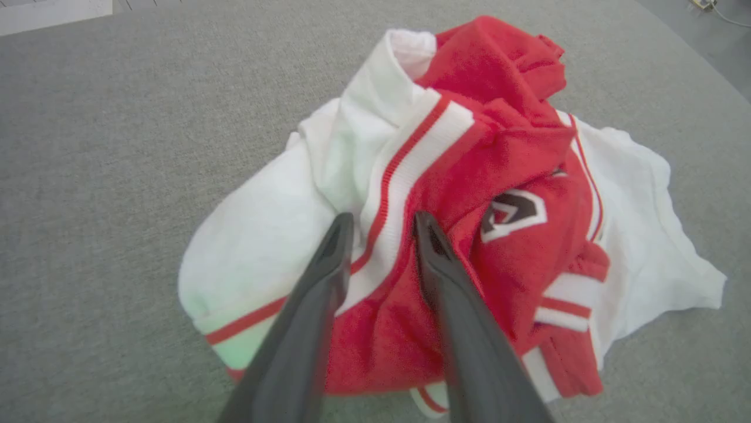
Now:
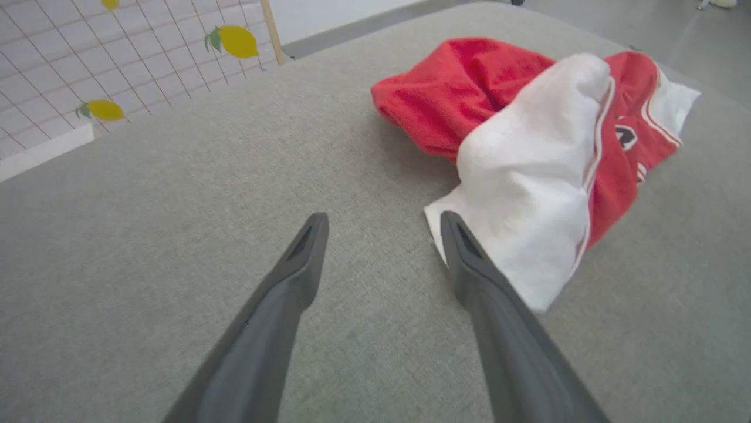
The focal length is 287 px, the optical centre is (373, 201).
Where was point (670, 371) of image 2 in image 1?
out of view
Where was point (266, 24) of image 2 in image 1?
out of view
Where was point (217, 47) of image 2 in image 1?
out of view
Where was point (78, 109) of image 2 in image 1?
out of view
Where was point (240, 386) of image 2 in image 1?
on the gripper
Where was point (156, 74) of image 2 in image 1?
out of view
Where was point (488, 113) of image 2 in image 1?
moved
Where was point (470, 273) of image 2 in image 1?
on the gripper
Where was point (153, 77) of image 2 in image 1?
out of view
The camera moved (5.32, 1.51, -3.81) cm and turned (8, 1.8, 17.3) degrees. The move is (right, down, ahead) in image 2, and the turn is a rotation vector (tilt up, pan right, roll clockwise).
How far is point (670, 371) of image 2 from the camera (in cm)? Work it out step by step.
Same point in image 1: out of view, so can't triangulate
Estimated depth ~ 14.4 cm
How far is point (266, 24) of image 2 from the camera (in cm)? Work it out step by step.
Same point in image 1: out of view, so can't triangulate
Estimated depth ~ 72.7 cm
